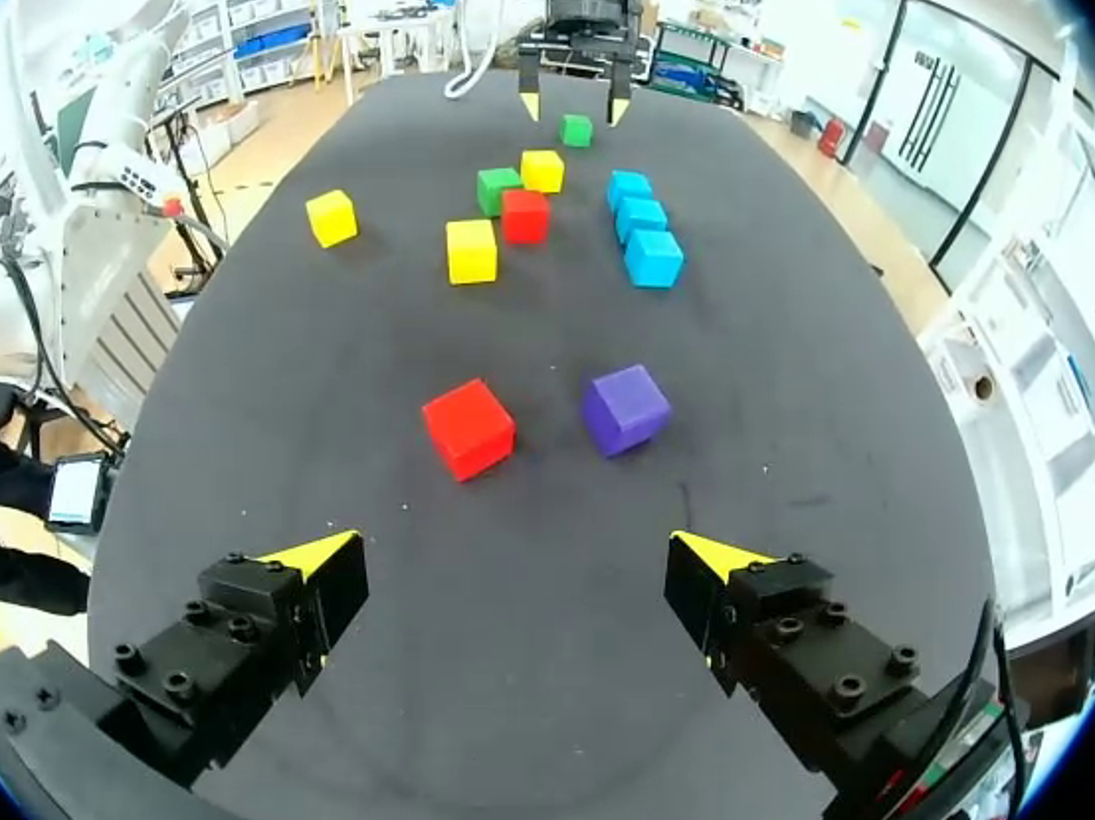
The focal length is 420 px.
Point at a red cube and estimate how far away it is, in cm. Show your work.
Location: (468, 424)
Edge pixels: (436, 448), (503, 409)
Span in pixels = √((503 − 436)² + (448 − 409)²) = 78 px
Real span ≈ 3.3 cm
Depth = focal length × real span ÷ span in pixels = 420 × 3.3 ÷ 78 = 17.8 cm
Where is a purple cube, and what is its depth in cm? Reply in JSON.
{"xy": [626, 407], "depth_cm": 18.7}
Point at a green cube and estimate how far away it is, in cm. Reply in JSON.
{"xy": [494, 179], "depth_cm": 29.6}
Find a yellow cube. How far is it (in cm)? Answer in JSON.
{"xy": [331, 212], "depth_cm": 26.5}
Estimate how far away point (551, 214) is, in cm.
32.1
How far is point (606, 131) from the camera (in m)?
0.447
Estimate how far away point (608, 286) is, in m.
0.277
